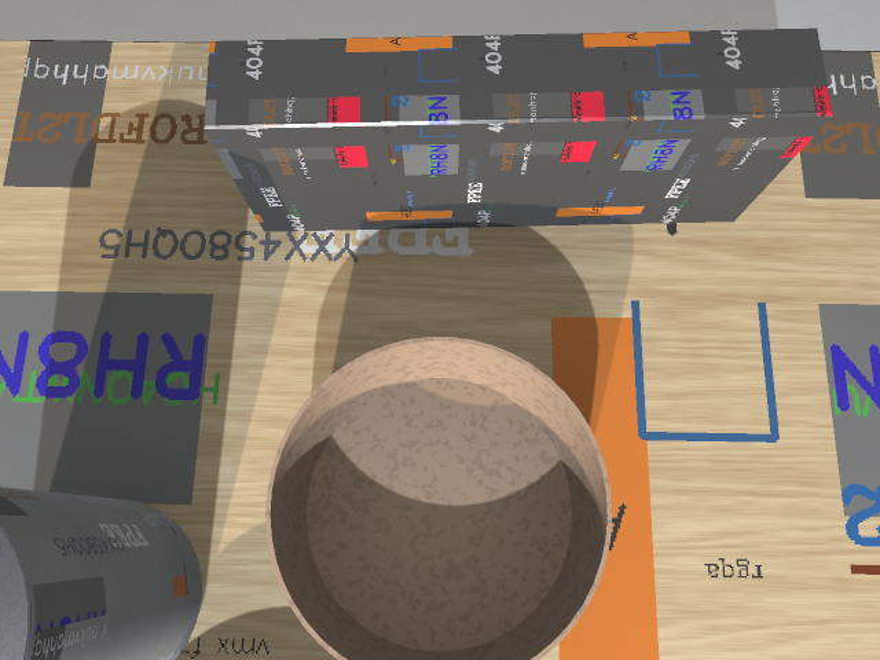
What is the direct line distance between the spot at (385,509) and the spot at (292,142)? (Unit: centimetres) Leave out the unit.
13.0
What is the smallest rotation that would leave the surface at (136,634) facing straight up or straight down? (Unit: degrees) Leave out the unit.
90
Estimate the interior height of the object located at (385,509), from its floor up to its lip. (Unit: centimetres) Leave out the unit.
4.2
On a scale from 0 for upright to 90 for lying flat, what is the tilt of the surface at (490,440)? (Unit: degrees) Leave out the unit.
90
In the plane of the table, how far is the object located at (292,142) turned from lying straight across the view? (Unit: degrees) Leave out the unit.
1
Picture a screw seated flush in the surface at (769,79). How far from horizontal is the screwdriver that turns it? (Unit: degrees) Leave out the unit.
90
